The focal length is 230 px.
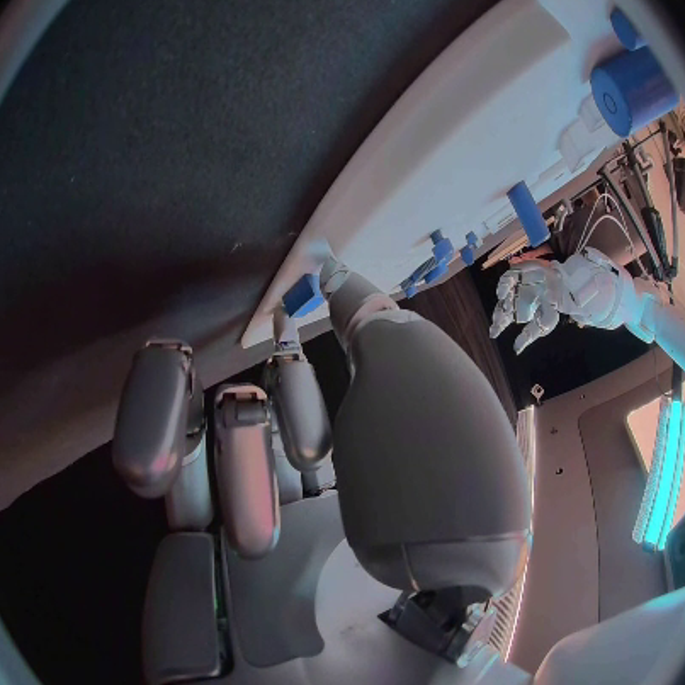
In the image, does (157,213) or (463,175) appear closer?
(157,213)

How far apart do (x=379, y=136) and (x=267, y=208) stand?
0.045m

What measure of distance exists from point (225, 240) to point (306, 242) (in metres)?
0.038

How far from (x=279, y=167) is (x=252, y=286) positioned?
6.3 cm

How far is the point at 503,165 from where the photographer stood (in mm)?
85

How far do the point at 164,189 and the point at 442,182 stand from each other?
95 millimetres

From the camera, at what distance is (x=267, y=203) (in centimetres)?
7.4

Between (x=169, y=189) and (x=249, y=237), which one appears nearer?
(x=169, y=189)

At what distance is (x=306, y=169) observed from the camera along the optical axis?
0.232ft

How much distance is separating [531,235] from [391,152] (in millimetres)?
123

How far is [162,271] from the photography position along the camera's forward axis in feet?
0.217

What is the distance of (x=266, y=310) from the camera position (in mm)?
141

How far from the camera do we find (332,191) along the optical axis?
0.276ft

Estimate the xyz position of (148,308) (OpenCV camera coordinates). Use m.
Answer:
(-0.081, -0.013, 0.075)

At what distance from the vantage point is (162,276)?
6.8 centimetres

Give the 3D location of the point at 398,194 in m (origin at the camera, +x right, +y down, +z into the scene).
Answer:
(0.020, -0.042, 0.073)

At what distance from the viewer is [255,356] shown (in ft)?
0.749

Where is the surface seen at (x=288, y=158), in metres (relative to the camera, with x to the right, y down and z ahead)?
(-0.017, -0.047, 0.063)

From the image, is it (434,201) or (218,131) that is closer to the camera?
(218,131)

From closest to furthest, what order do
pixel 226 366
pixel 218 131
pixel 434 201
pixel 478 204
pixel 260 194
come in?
pixel 218 131
pixel 260 194
pixel 434 201
pixel 478 204
pixel 226 366

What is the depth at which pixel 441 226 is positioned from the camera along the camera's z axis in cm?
12.8

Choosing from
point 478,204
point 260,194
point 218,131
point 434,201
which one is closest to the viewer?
point 218,131

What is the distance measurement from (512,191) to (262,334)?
203mm
